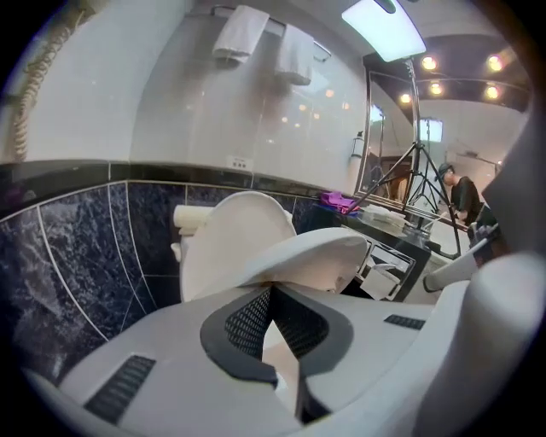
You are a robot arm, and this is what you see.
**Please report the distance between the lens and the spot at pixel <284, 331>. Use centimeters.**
Maybe 8.5 cm.

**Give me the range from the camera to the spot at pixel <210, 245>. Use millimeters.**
288 mm.

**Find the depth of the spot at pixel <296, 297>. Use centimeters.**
The depth is 7.7 cm.

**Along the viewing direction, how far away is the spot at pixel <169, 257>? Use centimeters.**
Maybe 44.4 cm.

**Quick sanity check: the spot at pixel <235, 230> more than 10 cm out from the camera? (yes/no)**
yes

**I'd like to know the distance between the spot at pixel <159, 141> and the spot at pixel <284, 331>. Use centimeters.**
They're about 56.2 cm apart.

